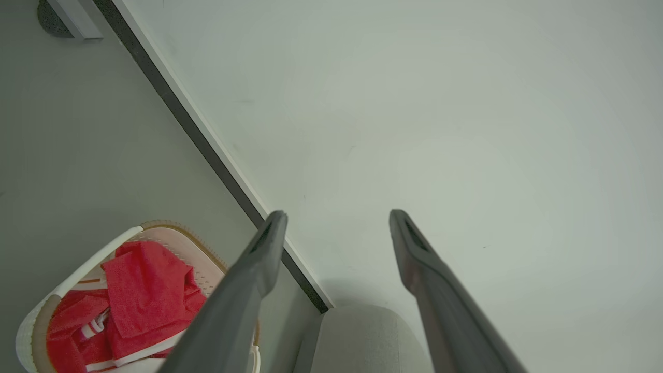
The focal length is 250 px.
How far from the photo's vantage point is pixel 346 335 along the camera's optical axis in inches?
26.55

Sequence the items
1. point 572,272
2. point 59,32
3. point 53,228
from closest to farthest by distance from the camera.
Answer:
point 53,228, point 59,32, point 572,272

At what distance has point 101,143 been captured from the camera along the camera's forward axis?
0.465 meters

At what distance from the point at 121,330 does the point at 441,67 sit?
2.242 feet

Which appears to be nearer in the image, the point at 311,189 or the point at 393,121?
the point at 393,121

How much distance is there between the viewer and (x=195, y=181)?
25.17 inches

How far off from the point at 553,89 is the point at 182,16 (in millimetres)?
787

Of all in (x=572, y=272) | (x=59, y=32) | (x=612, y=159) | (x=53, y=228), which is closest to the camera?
(x=53, y=228)

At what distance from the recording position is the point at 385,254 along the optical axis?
77.2cm

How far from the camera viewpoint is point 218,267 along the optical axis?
44.5cm

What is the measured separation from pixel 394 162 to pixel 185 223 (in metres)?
0.512

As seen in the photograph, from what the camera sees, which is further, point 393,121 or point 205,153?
point 205,153

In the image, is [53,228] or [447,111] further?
[447,111]

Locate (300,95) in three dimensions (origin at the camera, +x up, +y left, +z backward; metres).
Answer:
(0.230, 0.071, -0.572)

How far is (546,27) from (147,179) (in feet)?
2.749

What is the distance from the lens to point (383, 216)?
70.3 centimetres

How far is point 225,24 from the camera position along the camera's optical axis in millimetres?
521

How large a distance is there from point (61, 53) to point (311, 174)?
0.551 m

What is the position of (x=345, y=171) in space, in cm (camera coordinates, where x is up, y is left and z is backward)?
(6.6, -3.6, -65.2)

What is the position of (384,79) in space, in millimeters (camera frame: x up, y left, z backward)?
(248, -110, -530)

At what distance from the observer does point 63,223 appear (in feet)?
1.240

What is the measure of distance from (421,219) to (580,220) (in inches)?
15.59

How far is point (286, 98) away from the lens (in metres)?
0.581
